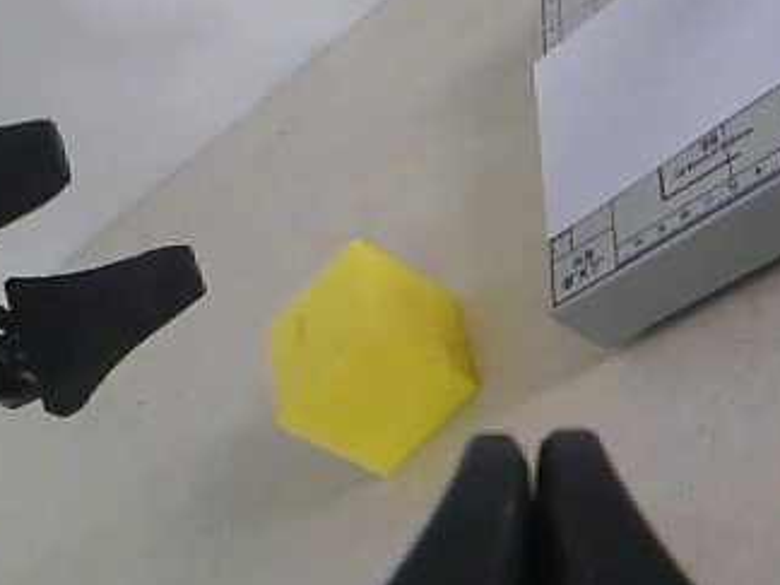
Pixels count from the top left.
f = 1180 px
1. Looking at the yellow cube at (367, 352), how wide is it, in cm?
Something like 8.7 centimeters.
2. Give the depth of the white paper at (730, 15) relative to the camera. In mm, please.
Close to 432 millimeters.
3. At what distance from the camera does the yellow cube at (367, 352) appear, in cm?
It's about 47.0 centimeters away.
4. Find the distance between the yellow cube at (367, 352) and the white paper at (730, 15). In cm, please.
Around 19.2 centimeters.
